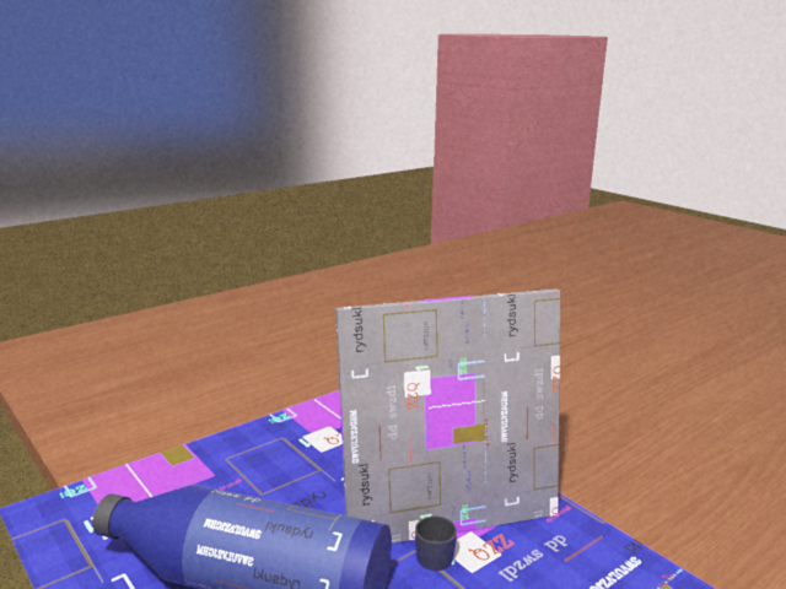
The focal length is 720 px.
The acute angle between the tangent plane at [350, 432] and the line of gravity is 10°.
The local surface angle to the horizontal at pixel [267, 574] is 71°.
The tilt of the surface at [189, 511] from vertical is 68°.
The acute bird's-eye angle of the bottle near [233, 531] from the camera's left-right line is 17°.
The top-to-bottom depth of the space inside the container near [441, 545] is 2.0 cm.
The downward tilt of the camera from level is 21°.
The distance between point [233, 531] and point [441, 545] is 14.6 cm.
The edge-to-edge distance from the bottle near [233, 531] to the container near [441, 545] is 2.5 cm.
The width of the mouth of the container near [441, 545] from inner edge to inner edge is 2.7 cm.
